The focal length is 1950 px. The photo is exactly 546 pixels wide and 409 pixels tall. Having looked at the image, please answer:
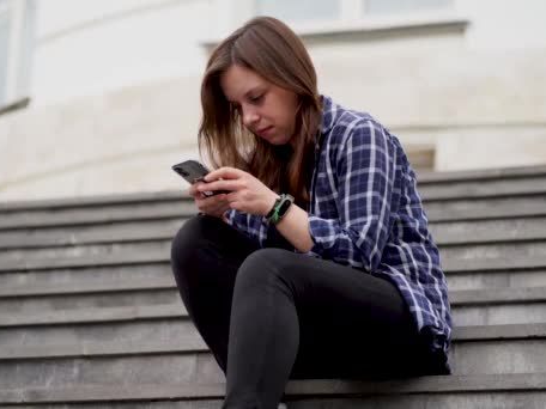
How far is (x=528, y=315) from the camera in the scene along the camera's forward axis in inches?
199

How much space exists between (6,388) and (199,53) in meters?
5.79

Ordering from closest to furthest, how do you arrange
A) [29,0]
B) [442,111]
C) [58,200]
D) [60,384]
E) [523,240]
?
1. [60,384]
2. [523,240]
3. [58,200]
4. [442,111]
5. [29,0]

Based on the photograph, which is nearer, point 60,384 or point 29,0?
point 60,384

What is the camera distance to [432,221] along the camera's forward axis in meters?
6.68

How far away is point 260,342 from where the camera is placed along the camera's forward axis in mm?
3778

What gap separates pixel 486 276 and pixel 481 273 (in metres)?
0.02

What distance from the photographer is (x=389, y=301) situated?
161 inches

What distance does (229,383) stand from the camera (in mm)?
3759

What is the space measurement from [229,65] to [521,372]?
962 millimetres

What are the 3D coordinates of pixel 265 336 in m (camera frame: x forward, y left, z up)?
(3.79, 0.02, -0.26)

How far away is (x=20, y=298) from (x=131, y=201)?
1.82m

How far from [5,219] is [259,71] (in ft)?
12.5

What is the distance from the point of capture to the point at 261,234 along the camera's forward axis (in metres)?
4.47

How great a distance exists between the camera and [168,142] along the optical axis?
10.5 m

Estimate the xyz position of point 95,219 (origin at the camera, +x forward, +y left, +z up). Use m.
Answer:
(7.62, 0.70, -0.06)

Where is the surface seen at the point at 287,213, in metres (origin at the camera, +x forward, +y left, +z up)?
(4.12, -0.03, -0.02)

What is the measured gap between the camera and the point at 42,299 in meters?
6.16

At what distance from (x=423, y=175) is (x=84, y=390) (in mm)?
3227

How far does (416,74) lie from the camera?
32.7ft

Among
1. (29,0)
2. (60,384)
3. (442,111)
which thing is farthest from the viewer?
(29,0)

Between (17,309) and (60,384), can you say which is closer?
(60,384)

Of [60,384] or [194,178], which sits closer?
[194,178]
